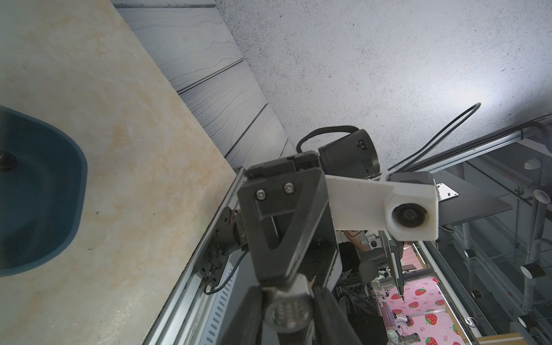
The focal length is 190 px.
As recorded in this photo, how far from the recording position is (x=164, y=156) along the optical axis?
44.6cm

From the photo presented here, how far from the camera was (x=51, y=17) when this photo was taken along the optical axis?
0.34m

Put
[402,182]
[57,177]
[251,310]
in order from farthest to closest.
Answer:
1. [57,177]
2. [402,182]
3. [251,310]

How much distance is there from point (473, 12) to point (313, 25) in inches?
15.91

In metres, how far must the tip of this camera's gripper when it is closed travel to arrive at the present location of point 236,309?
0.46

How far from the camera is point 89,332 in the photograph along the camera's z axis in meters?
0.24

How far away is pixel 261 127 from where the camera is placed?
704mm

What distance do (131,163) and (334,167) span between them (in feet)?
1.25

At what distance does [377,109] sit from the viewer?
63.4 cm

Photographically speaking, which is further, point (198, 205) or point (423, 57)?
point (423, 57)

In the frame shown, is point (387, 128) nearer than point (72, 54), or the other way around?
point (72, 54)

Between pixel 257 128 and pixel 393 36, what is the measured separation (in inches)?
18.62

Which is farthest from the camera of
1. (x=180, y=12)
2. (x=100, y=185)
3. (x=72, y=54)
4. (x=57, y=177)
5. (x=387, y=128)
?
(x=387, y=128)

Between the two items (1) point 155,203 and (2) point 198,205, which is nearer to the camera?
(1) point 155,203

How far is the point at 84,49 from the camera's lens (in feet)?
1.21

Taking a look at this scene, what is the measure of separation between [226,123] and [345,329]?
0.71m

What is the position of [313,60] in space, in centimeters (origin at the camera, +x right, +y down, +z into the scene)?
(9.2, -34.1, 57.4)

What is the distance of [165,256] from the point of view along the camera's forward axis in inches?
14.38

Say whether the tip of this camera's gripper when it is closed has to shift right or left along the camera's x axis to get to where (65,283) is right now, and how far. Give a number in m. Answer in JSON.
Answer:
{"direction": "left", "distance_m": 0.274}

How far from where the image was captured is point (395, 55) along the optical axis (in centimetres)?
55.4

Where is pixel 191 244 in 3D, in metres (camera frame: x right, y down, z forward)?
(-0.201, 0.127, 0.425)

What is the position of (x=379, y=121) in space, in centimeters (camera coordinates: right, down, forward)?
(32.6, -19.5, 65.3)

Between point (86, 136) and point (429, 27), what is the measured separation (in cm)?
81.0

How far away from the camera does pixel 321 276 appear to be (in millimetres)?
131

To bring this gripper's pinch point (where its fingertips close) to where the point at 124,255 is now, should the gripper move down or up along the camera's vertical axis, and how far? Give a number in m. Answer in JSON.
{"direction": "down", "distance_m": 0.057}

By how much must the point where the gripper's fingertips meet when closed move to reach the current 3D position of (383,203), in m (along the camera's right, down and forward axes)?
(0.076, -0.036, 0.050)

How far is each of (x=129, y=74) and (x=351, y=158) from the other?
1.723 feet
